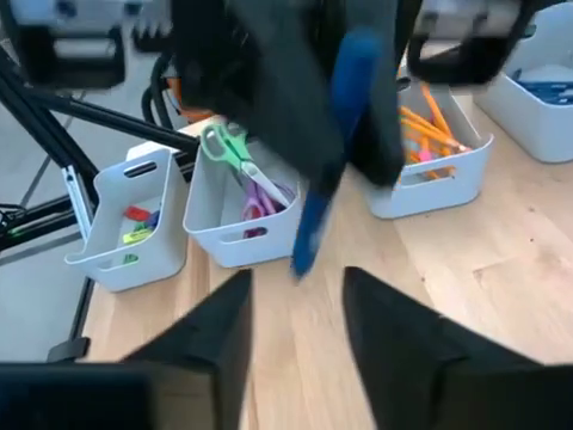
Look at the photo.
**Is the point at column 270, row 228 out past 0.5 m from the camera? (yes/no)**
no

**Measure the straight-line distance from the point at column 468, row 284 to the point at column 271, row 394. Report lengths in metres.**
My estimate is 0.215 m.

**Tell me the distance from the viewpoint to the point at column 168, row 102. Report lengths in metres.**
Approximately 2.240 m.

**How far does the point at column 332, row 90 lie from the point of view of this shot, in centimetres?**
Looks like 8.1 cm.

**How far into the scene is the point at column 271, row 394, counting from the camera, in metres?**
It's 0.362 m away.

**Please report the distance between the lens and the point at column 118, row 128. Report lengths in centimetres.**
55.8 cm from the camera.

